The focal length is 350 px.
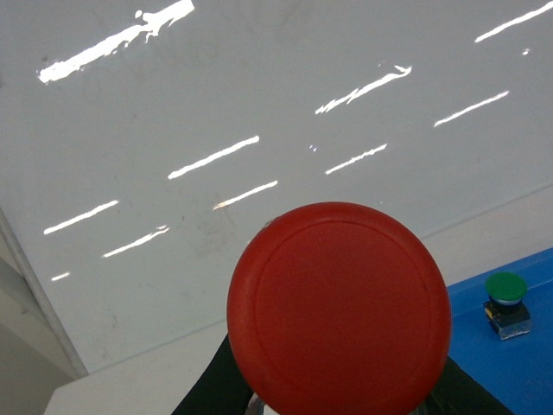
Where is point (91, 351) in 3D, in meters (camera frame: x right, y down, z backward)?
(-0.349, 0.249, -0.638)

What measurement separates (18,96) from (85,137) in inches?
4.97

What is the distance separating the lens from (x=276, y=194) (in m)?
0.575

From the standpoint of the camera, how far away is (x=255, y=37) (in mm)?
547

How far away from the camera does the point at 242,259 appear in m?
0.067

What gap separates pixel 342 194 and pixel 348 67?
0.657 ft

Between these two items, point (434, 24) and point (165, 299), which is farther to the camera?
point (165, 299)

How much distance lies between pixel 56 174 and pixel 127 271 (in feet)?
0.663

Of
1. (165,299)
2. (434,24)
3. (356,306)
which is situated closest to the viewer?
(356,306)

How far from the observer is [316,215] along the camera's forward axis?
0.064m

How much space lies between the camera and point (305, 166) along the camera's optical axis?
567 mm

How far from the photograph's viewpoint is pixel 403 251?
0.060m

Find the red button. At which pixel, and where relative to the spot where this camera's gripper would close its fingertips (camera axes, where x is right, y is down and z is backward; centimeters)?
[340, 311], offset (0.1, -0.7, 4.2)

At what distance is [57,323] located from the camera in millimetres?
632

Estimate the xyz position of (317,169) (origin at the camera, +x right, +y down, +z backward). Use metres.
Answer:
(0.059, -0.077, -0.567)

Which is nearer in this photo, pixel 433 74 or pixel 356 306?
pixel 356 306

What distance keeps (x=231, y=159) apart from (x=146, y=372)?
377 mm

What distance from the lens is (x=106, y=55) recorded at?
1.842 feet
